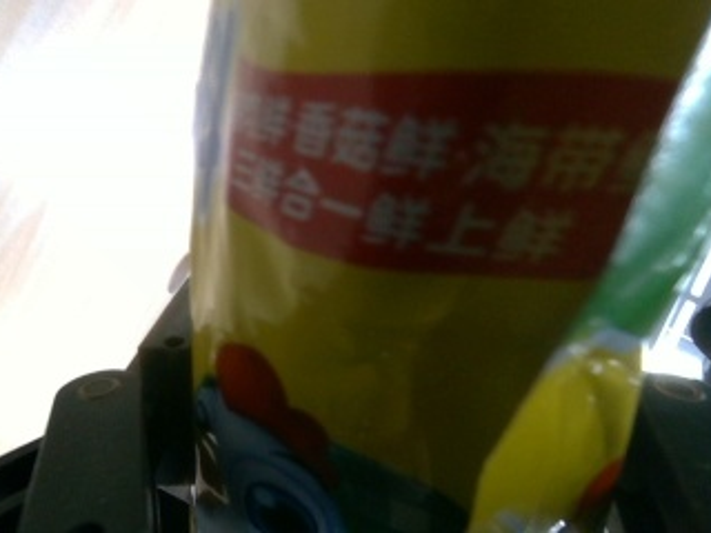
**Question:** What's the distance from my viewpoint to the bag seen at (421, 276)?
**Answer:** That's 5.1 cm.

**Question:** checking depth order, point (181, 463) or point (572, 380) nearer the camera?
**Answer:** Point (572, 380) is closest.

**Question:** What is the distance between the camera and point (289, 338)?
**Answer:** Roughly 5.7 cm from the viewpoint.

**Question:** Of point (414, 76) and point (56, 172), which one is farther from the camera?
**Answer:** Point (56, 172) is more distant.

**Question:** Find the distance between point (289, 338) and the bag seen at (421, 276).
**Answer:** About 1.7 cm apart.

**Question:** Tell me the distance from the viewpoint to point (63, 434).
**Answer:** 6.1 cm or so.

